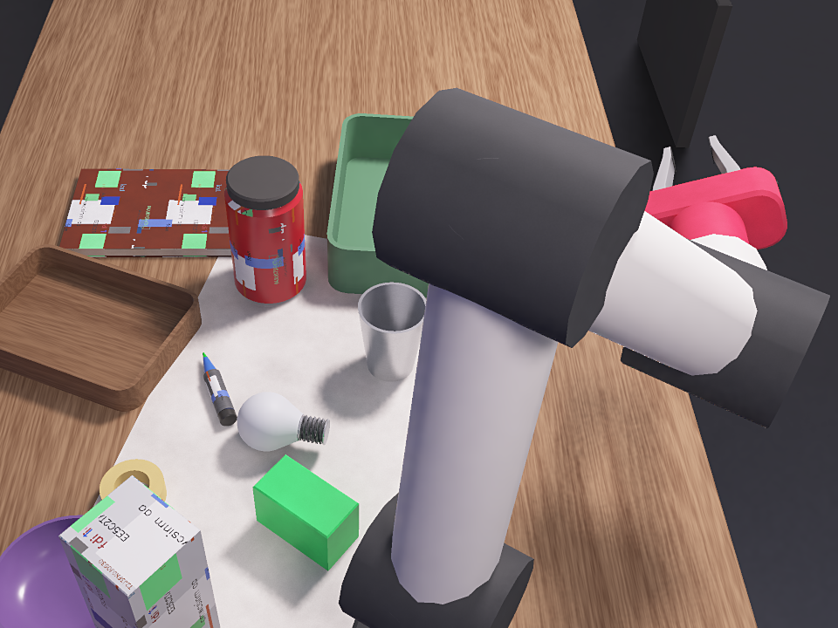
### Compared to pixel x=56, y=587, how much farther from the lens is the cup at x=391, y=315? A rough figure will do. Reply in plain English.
The camera's distance to the cup at x=391, y=315 is greater than its distance to pixel x=56, y=587 by 18 centimetres.

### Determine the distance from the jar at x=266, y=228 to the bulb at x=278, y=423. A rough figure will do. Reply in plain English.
Going straight from the jar at x=266, y=228 to the bulb at x=278, y=423 covers 21 centimetres.

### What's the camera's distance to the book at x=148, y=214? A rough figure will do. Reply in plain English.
The book at x=148, y=214 is at a depth of 117 centimetres.

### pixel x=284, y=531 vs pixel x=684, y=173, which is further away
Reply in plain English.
Comparing pixel x=284, y=531 with pixel x=684, y=173, the object at greater depth is pixel x=684, y=173.

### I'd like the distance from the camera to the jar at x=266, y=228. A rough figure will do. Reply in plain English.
The camera is separated from the jar at x=266, y=228 by 101 centimetres.

